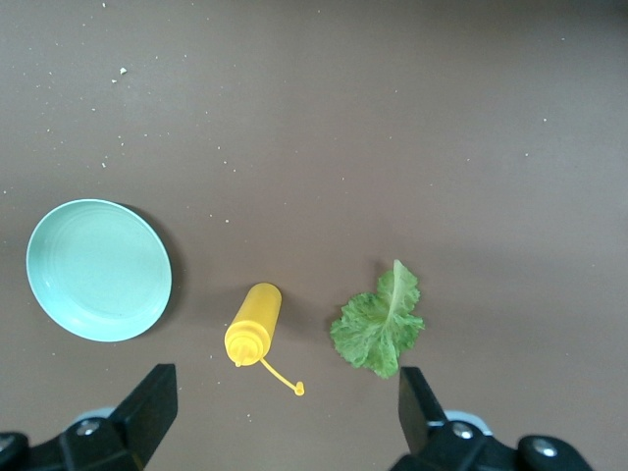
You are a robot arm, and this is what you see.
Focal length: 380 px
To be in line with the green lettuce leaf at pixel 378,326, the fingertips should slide 9.6 centimeters right.
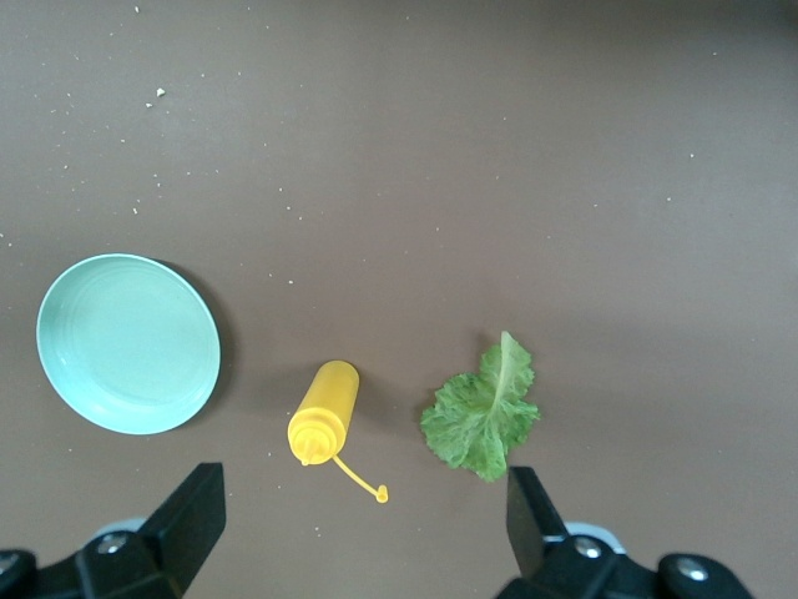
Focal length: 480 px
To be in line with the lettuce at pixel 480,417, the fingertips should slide 9.6 centimeters right.
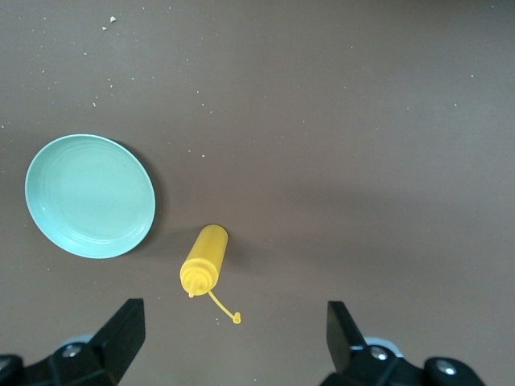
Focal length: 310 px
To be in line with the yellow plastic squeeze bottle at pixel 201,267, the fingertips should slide 5.7 centimeters left.
